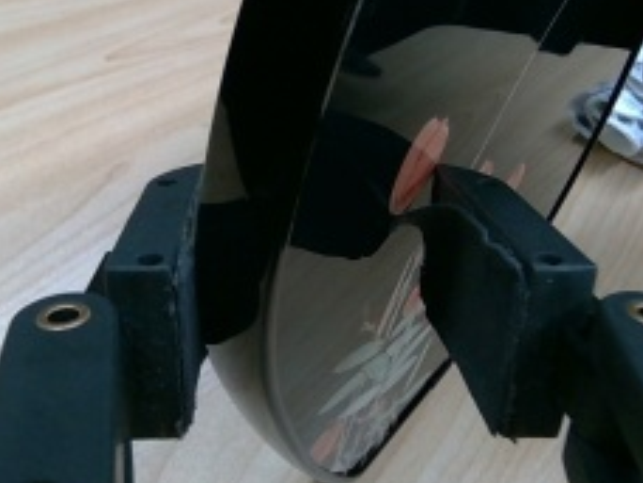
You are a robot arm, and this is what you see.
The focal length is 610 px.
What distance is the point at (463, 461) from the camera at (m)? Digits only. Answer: 0.192
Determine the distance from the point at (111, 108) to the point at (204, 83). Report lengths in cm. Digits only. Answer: 4.9
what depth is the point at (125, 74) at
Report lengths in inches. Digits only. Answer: 10.8
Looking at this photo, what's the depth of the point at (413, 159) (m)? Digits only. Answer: 0.097
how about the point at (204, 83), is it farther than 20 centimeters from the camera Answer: yes
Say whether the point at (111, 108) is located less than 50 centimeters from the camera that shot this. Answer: yes
